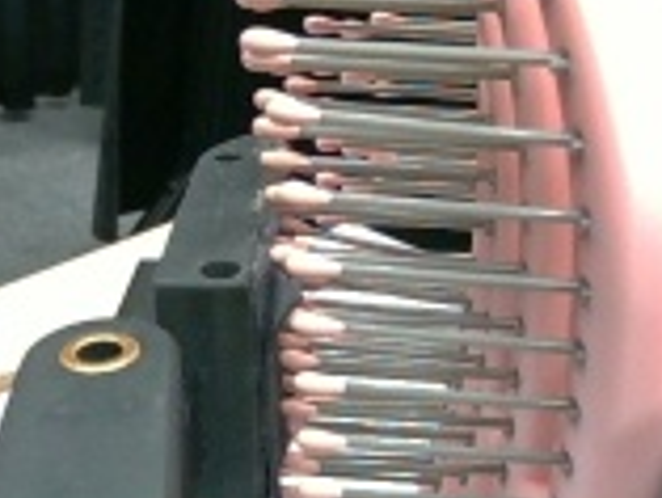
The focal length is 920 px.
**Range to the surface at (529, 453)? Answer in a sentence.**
The surface at (529, 453) sits about 8.4 centimetres away.

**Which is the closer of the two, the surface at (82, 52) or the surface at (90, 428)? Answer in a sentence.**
The surface at (90, 428) sits closer.

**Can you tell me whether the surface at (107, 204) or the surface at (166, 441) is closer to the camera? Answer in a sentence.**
The surface at (166, 441) is closest.

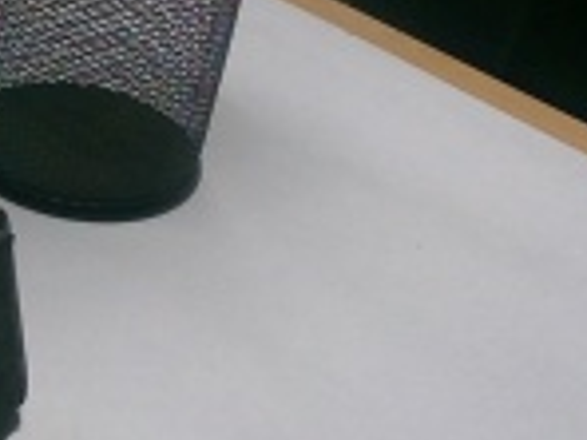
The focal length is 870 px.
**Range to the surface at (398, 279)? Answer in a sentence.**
The surface at (398, 279) sits about 29.7 centimetres away.

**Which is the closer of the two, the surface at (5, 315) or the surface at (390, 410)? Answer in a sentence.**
The surface at (5, 315) sits closer.

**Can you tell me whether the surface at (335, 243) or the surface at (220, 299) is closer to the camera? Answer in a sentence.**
The surface at (220, 299) is closest.

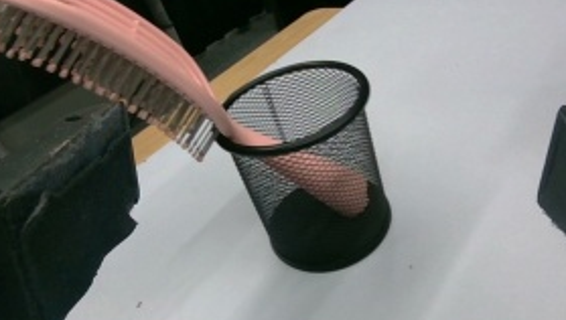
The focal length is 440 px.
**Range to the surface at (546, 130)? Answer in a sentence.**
The surface at (546, 130) sits about 30.6 centimetres away.

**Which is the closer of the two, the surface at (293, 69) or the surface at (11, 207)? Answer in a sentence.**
The surface at (11, 207) sits closer.

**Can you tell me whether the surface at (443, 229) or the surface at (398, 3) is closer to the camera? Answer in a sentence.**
The surface at (443, 229) is closest.

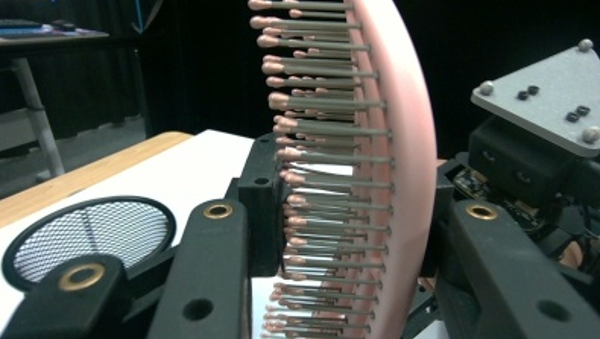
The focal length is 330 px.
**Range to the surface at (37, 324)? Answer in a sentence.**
The surface at (37, 324) sits about 5.1 centimetres away.

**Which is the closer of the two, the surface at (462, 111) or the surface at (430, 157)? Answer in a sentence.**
The surface at (430, 157) sits closer.

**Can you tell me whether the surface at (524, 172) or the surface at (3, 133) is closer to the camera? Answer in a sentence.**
The surface at (524, 172) is closest.

